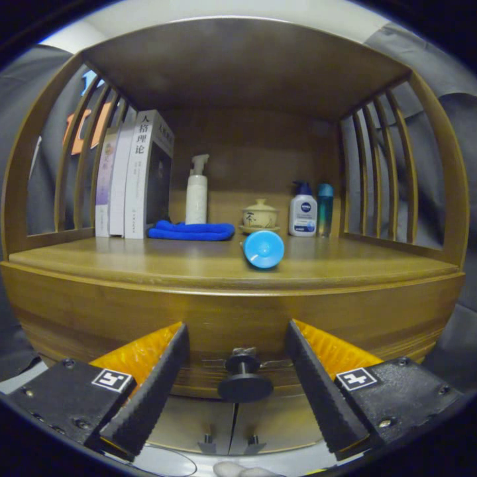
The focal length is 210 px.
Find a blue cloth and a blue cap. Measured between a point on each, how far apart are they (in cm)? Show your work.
Blue cloth: pixel (166, 230), depth ≈ 33.7 cm
Blue cap: pixel (263, 244), depth ≈ 17.3 cm
Offset in the image plane ≈ 14.0 cm
Depth offset = 33.7 − 17.3 = 16.4 cm
Straight-line distance = √(offset in the image plane² + depth offset²) = √(14.0² + 16.4²) = 21.6 cm
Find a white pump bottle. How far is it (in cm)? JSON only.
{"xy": [198, 184], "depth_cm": 43.0}
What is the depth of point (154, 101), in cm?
37.5
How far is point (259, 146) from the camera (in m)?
0.466
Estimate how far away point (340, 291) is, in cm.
13.9
